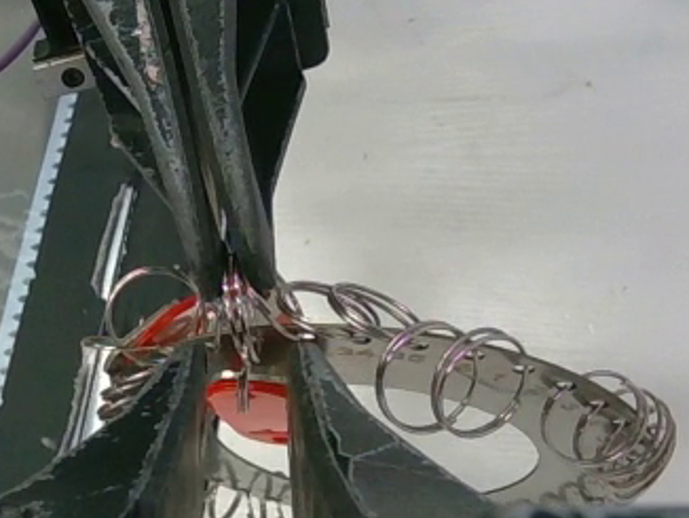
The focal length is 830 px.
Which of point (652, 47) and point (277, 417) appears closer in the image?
point (277, 417)

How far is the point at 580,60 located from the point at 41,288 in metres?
0.325

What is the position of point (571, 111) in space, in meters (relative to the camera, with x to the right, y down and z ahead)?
(0.118, -0.078, 0.449)

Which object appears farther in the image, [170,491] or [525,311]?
[525,311]

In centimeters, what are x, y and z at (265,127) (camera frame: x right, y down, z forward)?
(-1.9, -3.2, 19.8)

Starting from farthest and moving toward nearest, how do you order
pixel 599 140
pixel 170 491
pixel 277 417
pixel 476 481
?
pixel 599 140
pixel 476 481
pixel 277 417
pixel 170 491

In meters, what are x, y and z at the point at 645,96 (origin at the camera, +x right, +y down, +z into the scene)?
(0.154, -0.084, 0.444)

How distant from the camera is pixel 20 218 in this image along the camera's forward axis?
48.3 centimetres

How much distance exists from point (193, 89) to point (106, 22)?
2.2 cm

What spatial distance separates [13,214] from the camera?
1.592ft

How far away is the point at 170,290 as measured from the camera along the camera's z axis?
447 mm

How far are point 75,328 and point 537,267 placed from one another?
0.248m

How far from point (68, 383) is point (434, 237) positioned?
0.210 metres

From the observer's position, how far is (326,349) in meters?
0.170

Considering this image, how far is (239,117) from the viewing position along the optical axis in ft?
0.526

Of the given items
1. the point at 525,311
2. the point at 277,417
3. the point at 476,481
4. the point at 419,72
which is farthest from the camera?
the point at 419,72

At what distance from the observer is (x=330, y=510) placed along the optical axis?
0.077 m

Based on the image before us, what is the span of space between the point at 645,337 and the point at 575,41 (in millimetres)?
170

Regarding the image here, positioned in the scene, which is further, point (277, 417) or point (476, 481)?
point (476, 481)

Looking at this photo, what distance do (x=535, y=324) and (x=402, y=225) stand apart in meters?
0.085

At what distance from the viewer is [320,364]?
0.130m

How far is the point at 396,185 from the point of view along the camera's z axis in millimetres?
450

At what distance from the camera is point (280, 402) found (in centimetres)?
17.2
